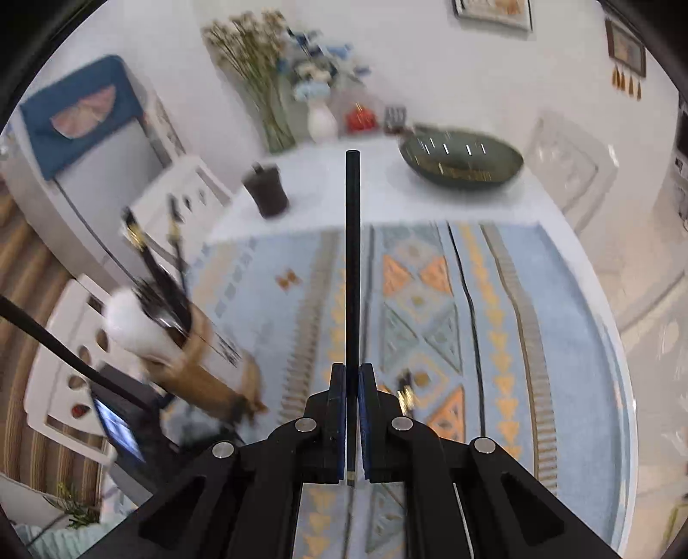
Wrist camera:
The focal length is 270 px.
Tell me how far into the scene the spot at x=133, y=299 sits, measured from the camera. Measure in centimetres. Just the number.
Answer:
20.8
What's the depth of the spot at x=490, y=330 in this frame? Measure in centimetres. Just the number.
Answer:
27.8
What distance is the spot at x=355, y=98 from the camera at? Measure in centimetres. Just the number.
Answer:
66.7
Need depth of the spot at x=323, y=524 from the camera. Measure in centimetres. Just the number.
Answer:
19.6
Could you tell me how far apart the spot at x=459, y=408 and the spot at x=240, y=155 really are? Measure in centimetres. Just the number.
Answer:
88.0
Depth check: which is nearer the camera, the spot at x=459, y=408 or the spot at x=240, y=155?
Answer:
spot at x=459, y=408
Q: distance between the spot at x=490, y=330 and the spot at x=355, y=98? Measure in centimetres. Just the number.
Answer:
81.3
